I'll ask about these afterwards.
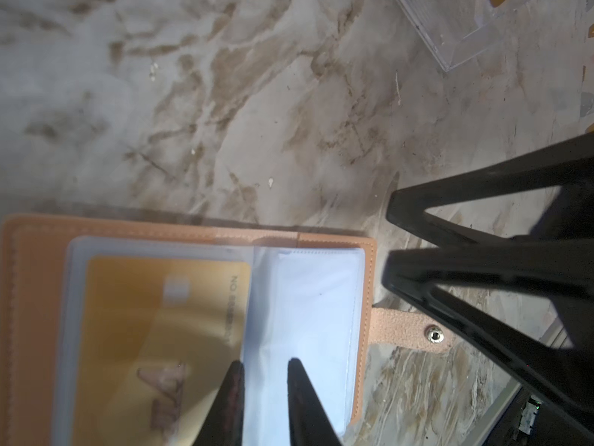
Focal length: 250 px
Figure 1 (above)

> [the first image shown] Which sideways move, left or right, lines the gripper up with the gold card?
Left.
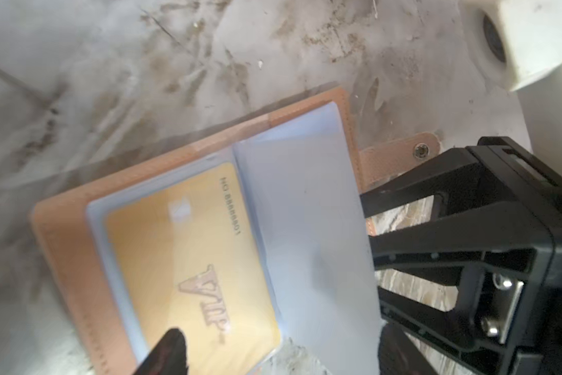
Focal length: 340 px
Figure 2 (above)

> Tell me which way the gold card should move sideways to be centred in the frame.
Right.
